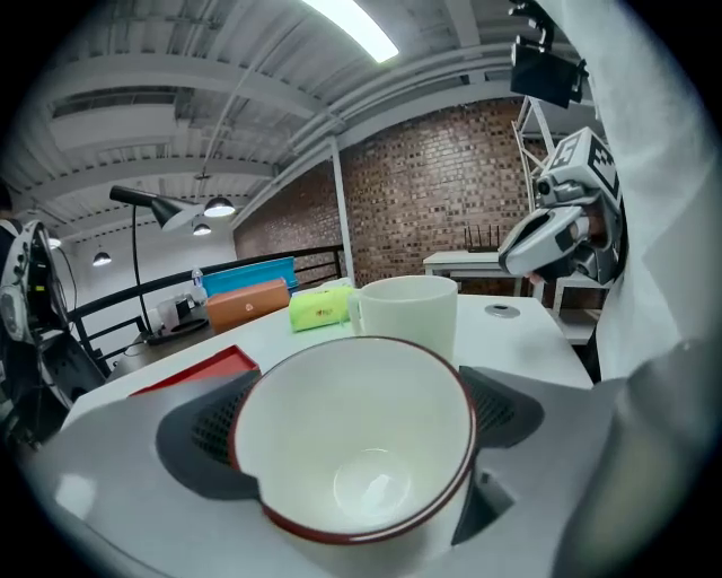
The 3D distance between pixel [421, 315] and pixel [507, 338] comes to 0.18 m.
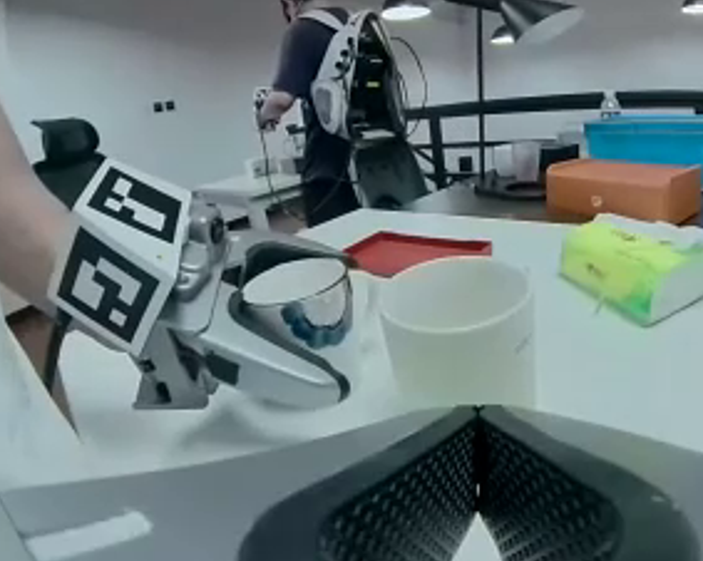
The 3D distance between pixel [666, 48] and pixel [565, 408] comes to 5.63 m.
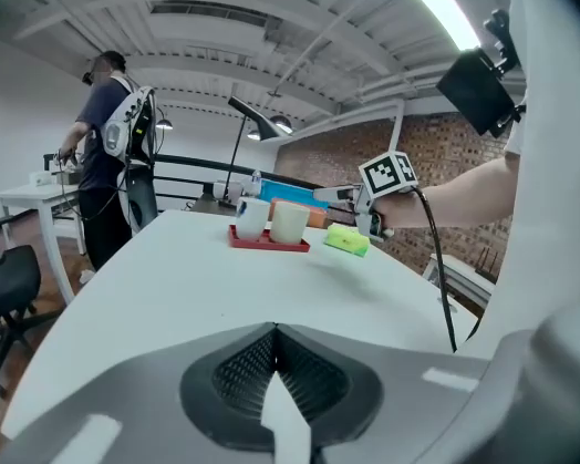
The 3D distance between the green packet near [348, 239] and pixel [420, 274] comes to 1.86 m.
